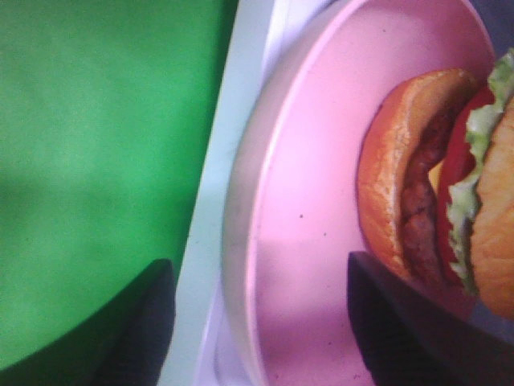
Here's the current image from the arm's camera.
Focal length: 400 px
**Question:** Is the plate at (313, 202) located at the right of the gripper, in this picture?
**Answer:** Yes.

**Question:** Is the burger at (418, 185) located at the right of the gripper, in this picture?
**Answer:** Yes.

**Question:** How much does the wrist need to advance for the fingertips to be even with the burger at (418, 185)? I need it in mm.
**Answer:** Approximately 67 mm.

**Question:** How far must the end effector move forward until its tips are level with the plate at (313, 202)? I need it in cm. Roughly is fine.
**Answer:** Approximately 7 cm.

